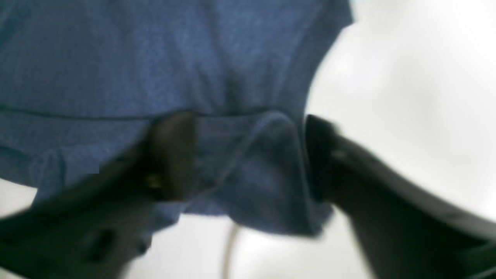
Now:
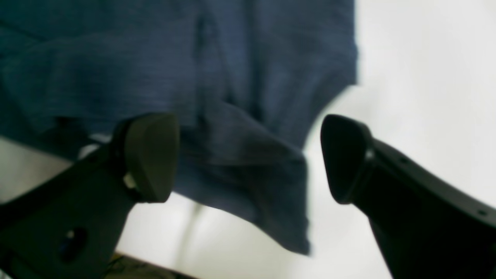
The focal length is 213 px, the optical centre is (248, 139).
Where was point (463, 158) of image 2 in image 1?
out of view
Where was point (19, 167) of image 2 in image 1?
out of view
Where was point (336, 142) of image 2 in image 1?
on the gripper
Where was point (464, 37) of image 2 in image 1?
out of view
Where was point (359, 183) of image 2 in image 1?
on the gripper
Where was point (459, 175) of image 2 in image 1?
out of view
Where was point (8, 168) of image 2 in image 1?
out of view
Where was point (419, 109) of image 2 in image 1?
out of view
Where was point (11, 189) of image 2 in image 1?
out of view
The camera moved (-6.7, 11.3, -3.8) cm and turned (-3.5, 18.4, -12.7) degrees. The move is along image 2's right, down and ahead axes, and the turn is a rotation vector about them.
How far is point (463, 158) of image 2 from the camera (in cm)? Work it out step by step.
In image 1: out of view, so can't triangulate
Depth by eye ≈ 21.6 cm
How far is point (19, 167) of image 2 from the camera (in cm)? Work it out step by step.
In image 1: out of view, so can't triangulate
Depth by eye ≈ 19.8 cm
